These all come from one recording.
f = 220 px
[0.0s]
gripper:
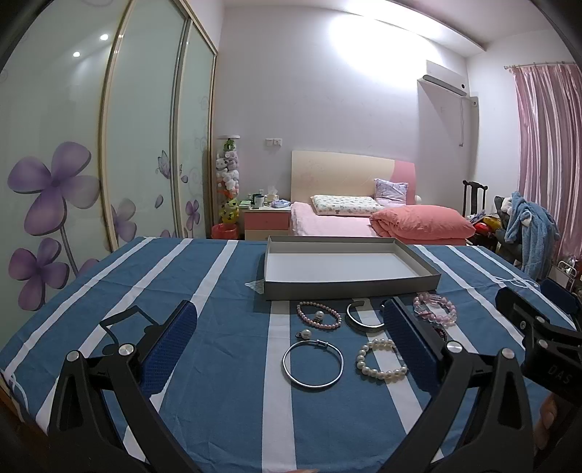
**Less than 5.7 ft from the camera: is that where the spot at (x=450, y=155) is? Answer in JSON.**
{"answer": false}

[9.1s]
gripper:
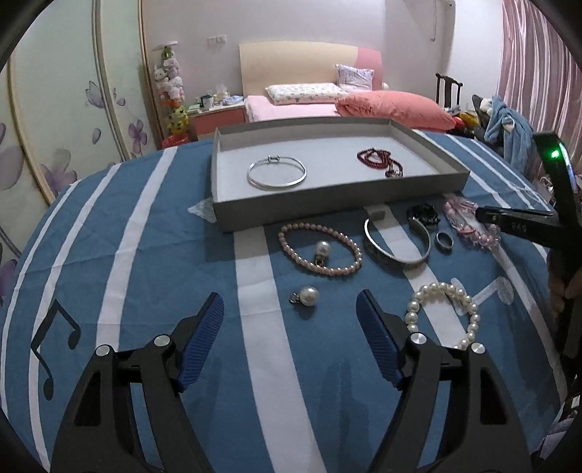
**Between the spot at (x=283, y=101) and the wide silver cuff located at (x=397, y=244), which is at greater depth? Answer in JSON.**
{"answer": "spot at (x=283, y=101)"}

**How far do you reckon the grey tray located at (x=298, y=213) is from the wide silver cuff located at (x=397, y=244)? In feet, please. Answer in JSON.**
{"answer_ft": 0.3}

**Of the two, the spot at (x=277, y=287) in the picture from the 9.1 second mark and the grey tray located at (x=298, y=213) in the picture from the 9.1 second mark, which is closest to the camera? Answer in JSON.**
{"answer": "spot at (x=277, y=287) in the picture from the 9.1 second mark"}

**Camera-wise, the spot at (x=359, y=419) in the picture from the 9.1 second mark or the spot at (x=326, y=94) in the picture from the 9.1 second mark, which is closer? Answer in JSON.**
{"answer": "spot at (x=359, y=419) in the picture from the 9.1 second mark"}

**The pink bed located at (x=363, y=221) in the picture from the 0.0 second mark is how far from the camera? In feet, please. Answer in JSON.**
{"answer_ft": 6.0}

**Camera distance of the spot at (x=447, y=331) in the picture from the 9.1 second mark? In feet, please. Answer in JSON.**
{"answer_ft": 0.4}

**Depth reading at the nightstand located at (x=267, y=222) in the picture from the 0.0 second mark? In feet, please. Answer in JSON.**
{"answer_ft": 7.0}

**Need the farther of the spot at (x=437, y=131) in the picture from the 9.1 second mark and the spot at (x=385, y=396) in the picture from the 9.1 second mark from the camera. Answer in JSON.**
{"answer": "spot at (x=437, y=131) in the picture from the 9.1 second mark"}

